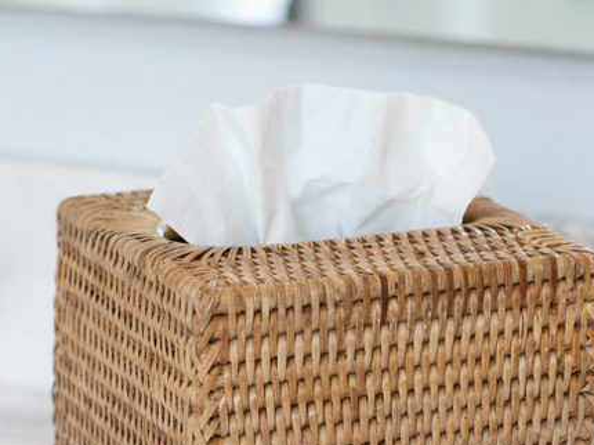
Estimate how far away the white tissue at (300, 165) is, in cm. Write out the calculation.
Edges: (153, 189), (494, 160)
Physical span: about 12.1 cm
Span in pixels = sqrt((494 - 153)^2 + (189 - 160)^2) = 342 px
Focal length: about 2620 px
Distance from the camera = focal length * physical span / span in pixels = 2620 * 12.1 / 342 = 92.7 cm
